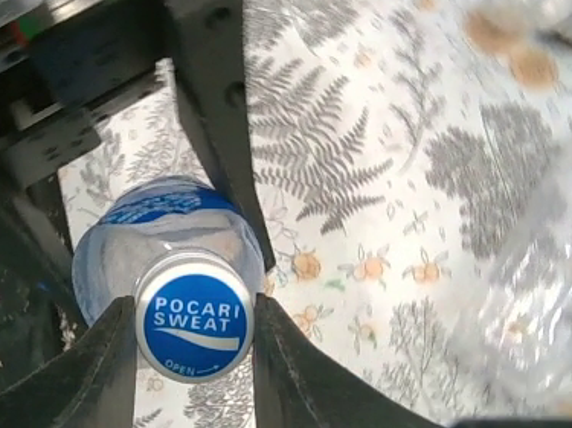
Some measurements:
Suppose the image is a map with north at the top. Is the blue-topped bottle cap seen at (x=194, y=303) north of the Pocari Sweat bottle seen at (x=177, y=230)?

no

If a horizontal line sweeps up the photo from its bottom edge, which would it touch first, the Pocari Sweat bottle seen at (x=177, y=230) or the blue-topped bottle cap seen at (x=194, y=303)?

the blue-topped bottle cap

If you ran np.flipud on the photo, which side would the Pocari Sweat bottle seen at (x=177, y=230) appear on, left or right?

left

